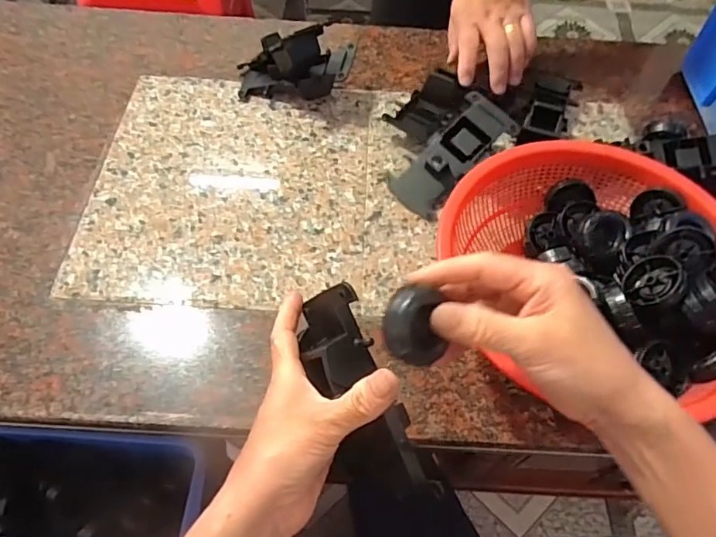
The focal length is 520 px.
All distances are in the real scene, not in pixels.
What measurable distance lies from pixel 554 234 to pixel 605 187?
0.077 metres

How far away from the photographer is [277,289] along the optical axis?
0.516m

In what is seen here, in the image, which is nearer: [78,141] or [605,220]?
[605,220]

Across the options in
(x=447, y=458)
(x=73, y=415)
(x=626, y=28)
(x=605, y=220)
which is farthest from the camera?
(x=626, y=28)

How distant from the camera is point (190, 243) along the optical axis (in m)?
0.541

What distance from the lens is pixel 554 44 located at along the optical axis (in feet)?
2.408

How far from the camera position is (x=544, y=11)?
177.0 centimetres

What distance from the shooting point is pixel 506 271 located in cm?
29.8

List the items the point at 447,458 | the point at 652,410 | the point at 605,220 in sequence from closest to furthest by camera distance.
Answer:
the point at 652,410 < the point at 605,220 < the point at 447,458

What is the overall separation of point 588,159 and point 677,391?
22.2 cm

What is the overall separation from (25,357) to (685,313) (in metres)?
0.561

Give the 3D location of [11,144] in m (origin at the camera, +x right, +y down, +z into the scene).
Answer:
(-0.404, -0.145, 0.607)

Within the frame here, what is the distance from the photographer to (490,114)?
582 mm

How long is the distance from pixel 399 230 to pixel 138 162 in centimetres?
30.9

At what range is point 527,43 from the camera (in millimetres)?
598

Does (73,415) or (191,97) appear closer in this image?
(73,415)

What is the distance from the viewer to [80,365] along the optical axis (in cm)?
46.6

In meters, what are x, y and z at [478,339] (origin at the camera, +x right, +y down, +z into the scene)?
(0.067, 0.040, 0.292)

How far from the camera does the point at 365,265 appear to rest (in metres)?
0.536

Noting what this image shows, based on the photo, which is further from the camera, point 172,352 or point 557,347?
point 172,352

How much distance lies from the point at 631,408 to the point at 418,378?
8.40 inches

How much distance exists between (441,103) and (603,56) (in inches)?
10.99

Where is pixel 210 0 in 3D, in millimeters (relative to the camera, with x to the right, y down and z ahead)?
(-300, -545, 1060)
